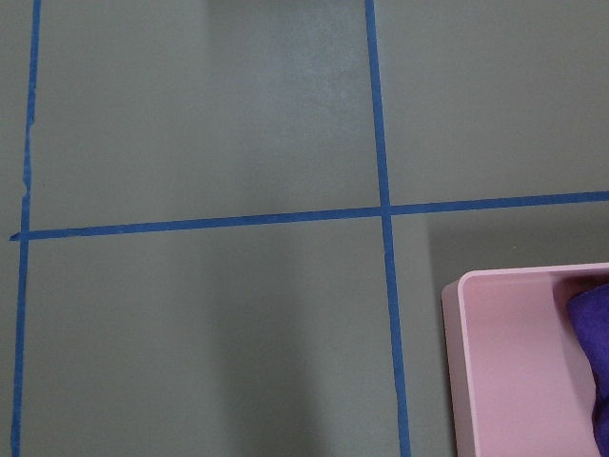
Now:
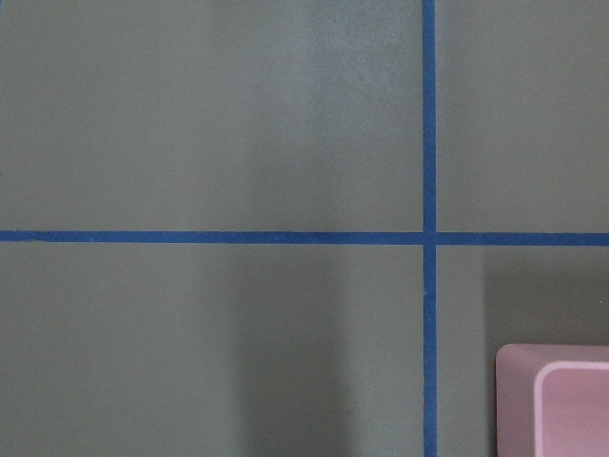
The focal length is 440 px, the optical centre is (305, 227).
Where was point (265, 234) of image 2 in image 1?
[260, 217]
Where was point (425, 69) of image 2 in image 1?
[373, 86]
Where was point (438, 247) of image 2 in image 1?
[392, 216]
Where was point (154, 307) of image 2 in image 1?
[174, 281]
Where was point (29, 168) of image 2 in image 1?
[66, 179]
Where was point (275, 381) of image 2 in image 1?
[274, 330]
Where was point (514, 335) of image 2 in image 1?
[454, 278]
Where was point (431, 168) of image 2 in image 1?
[383, 158]
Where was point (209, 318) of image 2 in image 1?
[219, 286]
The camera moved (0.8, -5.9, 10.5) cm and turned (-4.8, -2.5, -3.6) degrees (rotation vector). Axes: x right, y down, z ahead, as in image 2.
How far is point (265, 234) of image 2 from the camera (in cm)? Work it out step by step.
Same point in image 1: (260, 217)
Lens distortion: small
Corrected for the turn = (260, 217) rotated by (4.8, 2.5, 3.6) degrees = (281, 178)
Parallax in y = 178 - 234 = -56 px
Pixels from centre = 178 - 227 = -49 px
Depth = (focal length * move down - pixels from centre * move ahead) / parallax = (440 * (-5.9) - (-49) * 10.5) / (-56) = (-2596 - (-514.5)) / (-56) = -2081.5 / (-56) = 37.2 cm
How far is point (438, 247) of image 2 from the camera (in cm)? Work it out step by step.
Same point in image 1: (392, 216)
Lens distortion: small
Corrected for the turn = (392, 216) rotated by (4.8, 2.5, 3.6) degrees = (414, 185)
Parallax in y = 185 - 247 = -62 px
Pixels from centre = 185 - 227 = -42 px
Depth = (focal length * move down - pixels from centre * move ahead) / parallax = (440 * (-5.9) - (-42) * 10.5) / (-62) = (-2596 - (-441)) / (-62) = -2155 / (-62) = 34.8 cm
